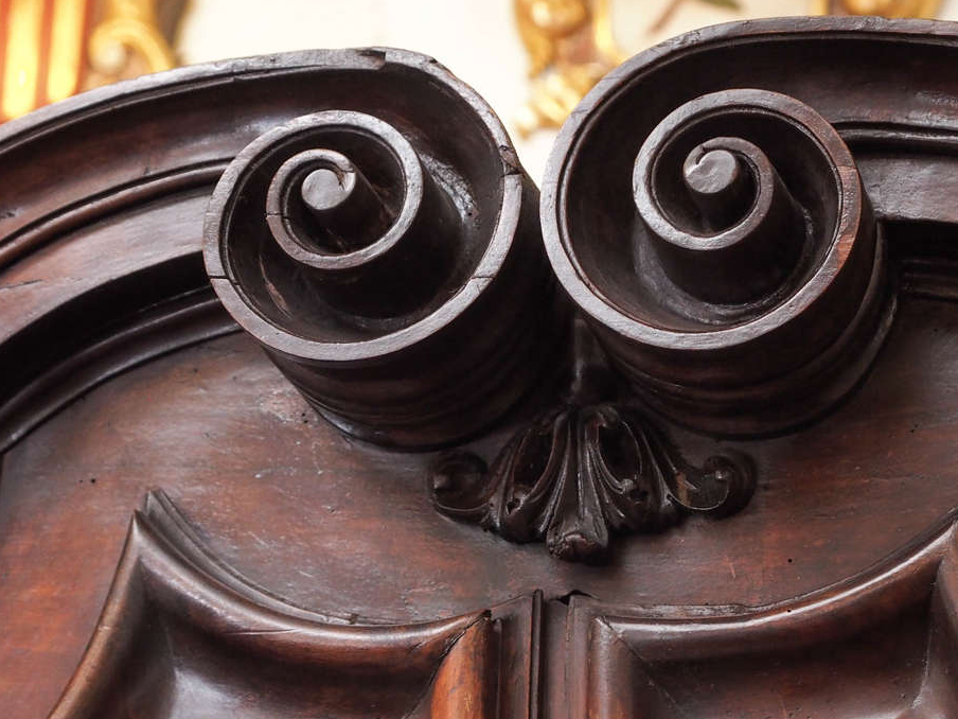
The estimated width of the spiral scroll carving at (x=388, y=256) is 0.146 m.
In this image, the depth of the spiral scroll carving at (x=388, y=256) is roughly 0.930 m.
